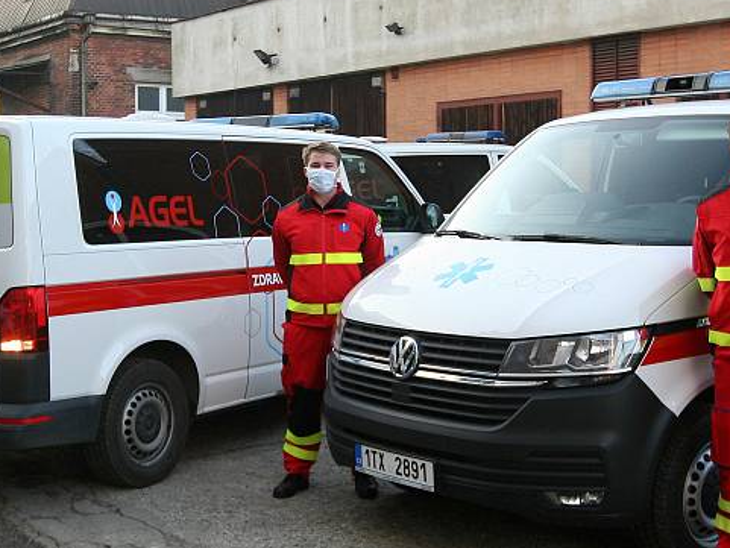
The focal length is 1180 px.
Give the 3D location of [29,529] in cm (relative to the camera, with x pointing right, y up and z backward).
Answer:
(-162, -123, -572)

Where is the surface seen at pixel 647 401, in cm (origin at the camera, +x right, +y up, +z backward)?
(109, -49, -455)

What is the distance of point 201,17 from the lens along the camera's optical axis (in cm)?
2432

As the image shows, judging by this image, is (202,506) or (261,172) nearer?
(202,506)

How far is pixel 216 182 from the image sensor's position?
6.87 meters

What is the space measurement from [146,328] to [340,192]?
1265 mm

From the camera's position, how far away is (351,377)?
5.31m

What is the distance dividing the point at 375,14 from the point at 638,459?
15.5 m

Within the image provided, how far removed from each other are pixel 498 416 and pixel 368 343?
2.60 feet

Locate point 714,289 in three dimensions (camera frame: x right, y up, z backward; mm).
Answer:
(1373, -60, -4606)

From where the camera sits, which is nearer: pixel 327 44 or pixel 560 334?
pixel 560 334

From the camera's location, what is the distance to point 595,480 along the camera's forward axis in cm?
452

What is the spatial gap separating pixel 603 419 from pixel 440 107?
14.1m

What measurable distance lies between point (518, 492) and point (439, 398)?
50cm

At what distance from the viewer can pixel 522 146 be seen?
6.32m

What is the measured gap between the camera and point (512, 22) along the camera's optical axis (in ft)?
54.0

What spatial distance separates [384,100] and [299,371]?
13699 mm

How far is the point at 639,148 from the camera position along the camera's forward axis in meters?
5.61

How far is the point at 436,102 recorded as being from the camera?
18292 mm

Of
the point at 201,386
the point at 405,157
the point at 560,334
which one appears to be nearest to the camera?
the point at 560,334

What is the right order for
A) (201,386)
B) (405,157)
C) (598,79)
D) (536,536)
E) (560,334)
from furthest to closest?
(598,79) → (405,157) → (201,386) → (536,536) → (560,334)

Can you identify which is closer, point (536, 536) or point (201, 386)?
point (536, 536)

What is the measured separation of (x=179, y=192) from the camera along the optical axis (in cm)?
662
